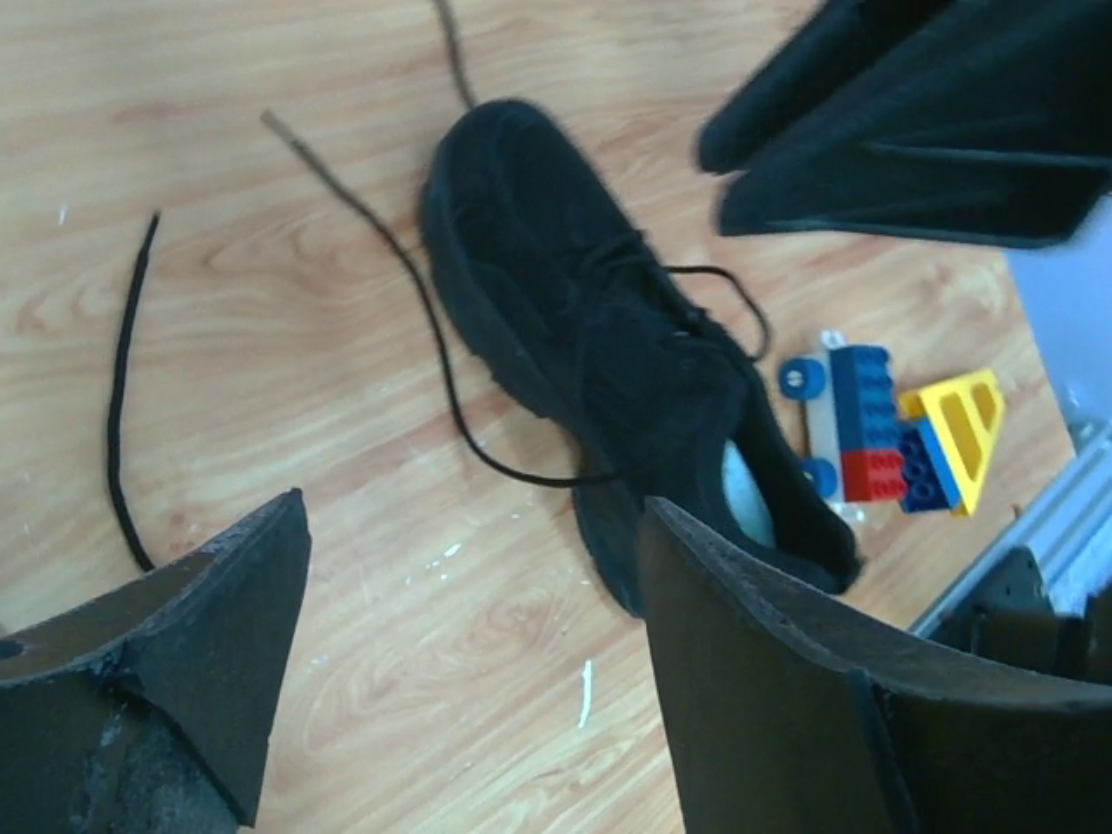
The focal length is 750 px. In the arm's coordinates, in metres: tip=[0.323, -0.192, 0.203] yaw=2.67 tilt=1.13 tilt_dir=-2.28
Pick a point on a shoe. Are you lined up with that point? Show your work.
Shoe: pixel (602, 348)
Spot straight below the gripper: (266, 538)
Offset right in the picture: about 0.125 m
Offset up in the picture: about 0.083 m
Picture right, in the arm's axes = (cos(yaw), sin(yaw)) = (cos(2.67), sin(2.67)) = (-0.891, 0.454)
Picture up, in the arm's axes = (-sin(yaw), cos(yaw)) = (-0.454, -0.891)
Move = offset right * picture right + offset up * picture up = 0.125 * (-0.891, 0.454) + 0.083 * (-0.454, -0.891) = (-0.149, -0.017) m
Goal = tip + move = (0.323, -0.192) + (-0.149, -0.017) = (0.174, -0.209) m
Length of the move = sqrt((-0.149)^2 + (-0.017)^2) = 0.150 m
Lined up (within 0.02 m)? 0.150 >= 0.02, so no
